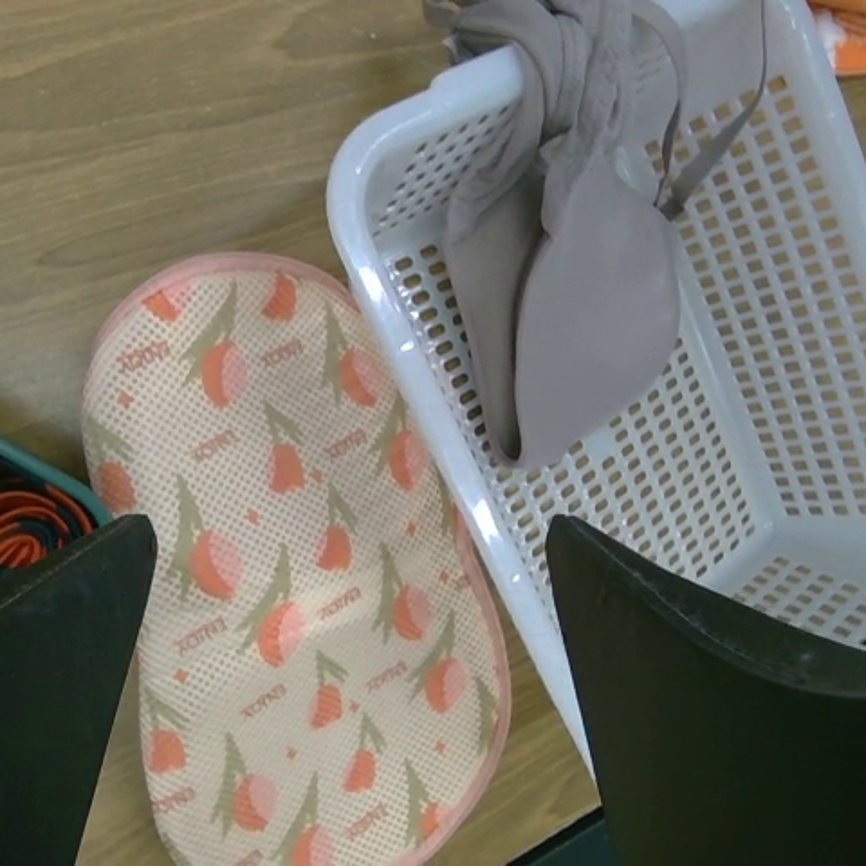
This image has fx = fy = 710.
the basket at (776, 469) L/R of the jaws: right
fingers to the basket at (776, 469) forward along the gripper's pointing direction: 18.6 centimeters
